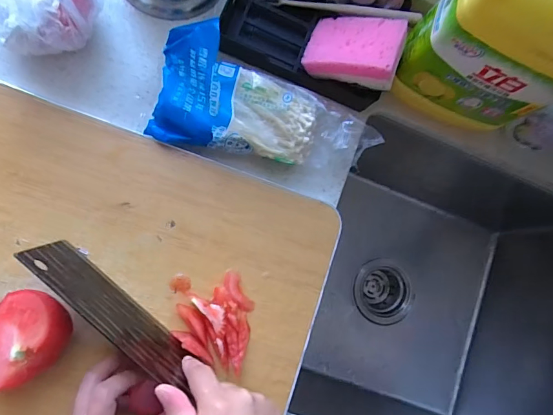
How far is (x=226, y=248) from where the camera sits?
408mm

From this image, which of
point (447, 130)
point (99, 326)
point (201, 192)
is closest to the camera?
point (99, 326)

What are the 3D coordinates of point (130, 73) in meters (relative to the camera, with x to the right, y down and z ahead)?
(-0.154, -0.141, 0.427)

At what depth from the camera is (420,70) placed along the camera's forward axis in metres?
0.399

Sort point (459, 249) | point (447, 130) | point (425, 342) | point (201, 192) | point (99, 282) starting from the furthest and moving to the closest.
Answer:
point (459, 249) → point (425, 342) → point (447, 130) → point (201, 192) → point (99, 282)

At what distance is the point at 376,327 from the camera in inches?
26.48

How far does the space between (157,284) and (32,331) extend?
110mm

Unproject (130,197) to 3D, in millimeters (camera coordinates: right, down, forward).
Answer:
(-142, -10, 395)

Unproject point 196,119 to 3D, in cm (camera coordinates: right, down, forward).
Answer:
(-7.7, -8.4, 38.6)

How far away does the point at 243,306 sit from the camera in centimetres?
40.4

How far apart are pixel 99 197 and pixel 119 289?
91 mm

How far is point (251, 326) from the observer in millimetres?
408

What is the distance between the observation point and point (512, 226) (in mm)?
681

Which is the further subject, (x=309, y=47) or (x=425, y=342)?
(x=425, y=342)

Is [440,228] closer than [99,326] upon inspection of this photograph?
No

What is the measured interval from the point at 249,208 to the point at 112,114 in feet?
0.574

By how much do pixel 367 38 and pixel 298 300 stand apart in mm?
271

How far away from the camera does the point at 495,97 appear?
1.283 feet

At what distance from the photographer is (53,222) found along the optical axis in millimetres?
384

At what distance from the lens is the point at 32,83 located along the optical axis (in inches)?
16.13

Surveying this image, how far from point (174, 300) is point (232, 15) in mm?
305

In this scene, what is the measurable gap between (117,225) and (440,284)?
62.4 centimetres

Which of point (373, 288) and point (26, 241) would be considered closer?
point (26, 241)
